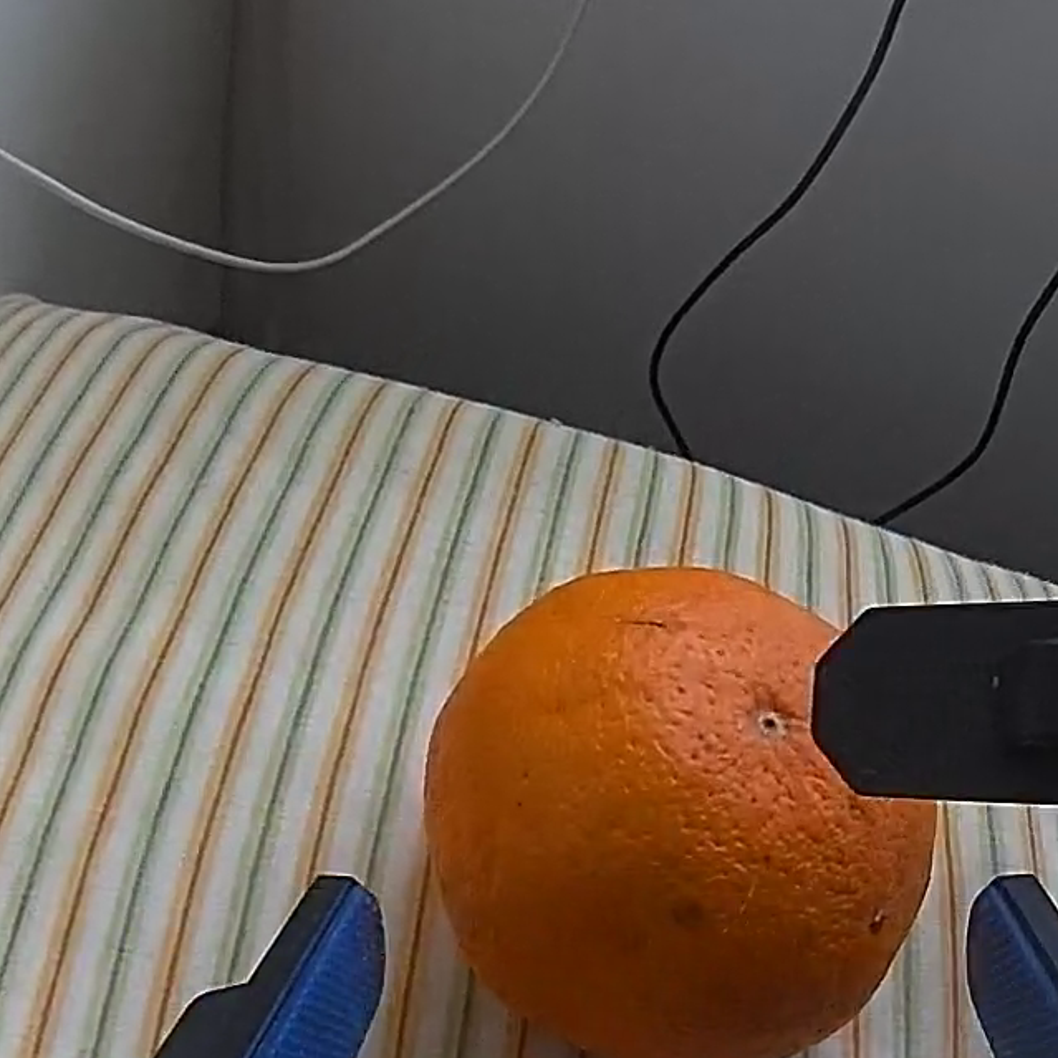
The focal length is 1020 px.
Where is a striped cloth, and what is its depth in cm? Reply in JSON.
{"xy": [101, 648], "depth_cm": 16.1}
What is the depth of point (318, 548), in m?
0.189
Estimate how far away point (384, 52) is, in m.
0.305
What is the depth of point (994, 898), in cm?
10.8
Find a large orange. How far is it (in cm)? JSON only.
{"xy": [654, 865], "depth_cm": 11.4}
